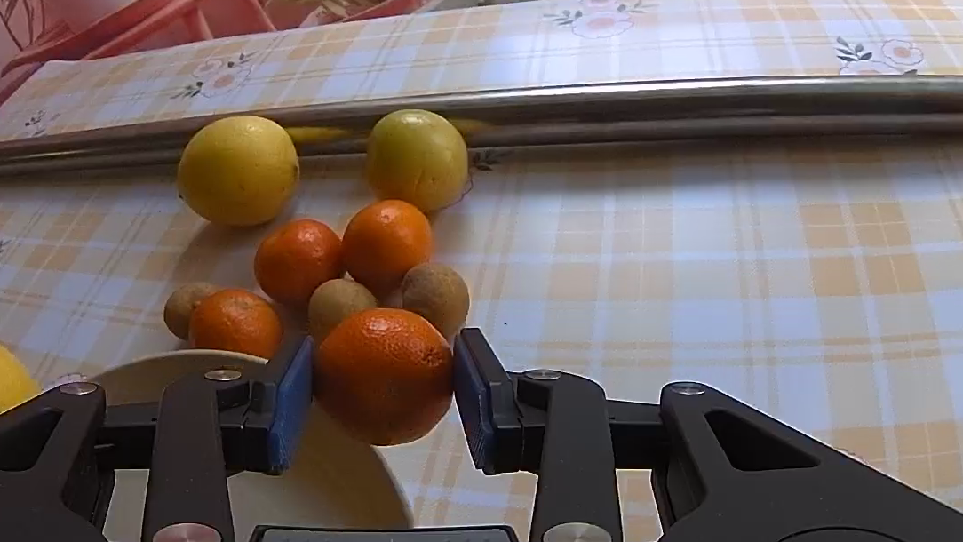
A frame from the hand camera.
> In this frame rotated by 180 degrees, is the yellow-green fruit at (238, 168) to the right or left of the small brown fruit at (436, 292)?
Right.
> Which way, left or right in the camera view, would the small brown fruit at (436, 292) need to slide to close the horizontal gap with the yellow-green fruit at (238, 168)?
Left.
